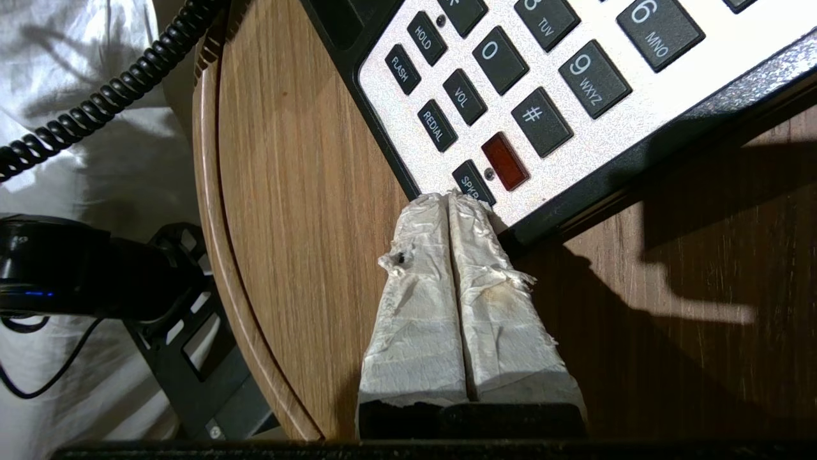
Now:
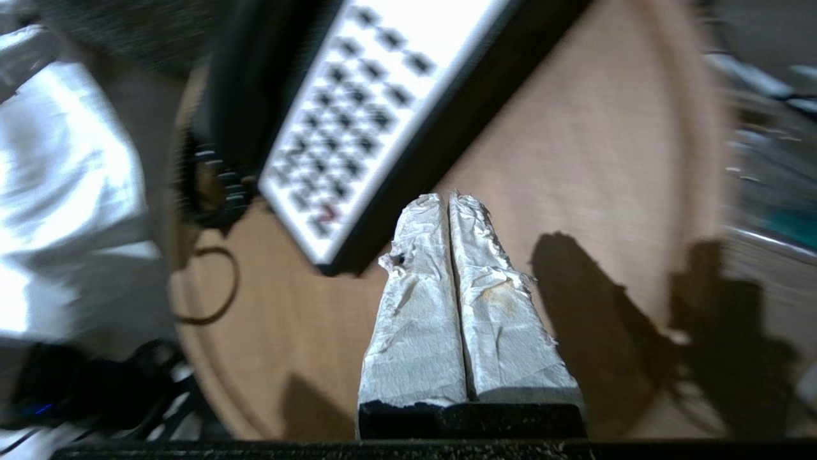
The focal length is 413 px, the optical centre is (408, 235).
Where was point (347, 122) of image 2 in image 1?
out of view
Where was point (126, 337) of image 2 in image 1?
[149, 213]
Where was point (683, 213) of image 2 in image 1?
out of view
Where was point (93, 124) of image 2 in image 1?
out of view
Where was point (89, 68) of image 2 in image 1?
out of view
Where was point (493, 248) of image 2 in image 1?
on the gripper
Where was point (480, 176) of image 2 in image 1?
out of view
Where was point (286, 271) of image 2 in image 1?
[373, 226]
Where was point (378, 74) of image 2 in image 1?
out of view
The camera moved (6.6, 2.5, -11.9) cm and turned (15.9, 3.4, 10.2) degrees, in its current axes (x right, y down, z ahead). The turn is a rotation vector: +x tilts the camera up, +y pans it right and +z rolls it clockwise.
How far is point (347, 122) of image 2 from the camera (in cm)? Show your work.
In image 1: out of view, so can't triangulate
Estimated depth: about 22.3 cm
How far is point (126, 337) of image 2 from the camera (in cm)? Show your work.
In image 1: (149, 213)
Lens distortion: small
With the camera's turn undone = (149, 213) rotated by (-15.9, -3.4, -10.2) degrees = (113, 383)
Disparity in y = 383 - 337 = 46 px
Pixels from centre = 383 - 235 = 148 px
Depth = (focal length * move down - pixels from centre * move ahead) / disparity = (413 * 2.5 - 148 * (-11.9)) / 46 = (1032.5 - (-1761.2)) / 46 = 2793.7 / 46 = 60.7 cm
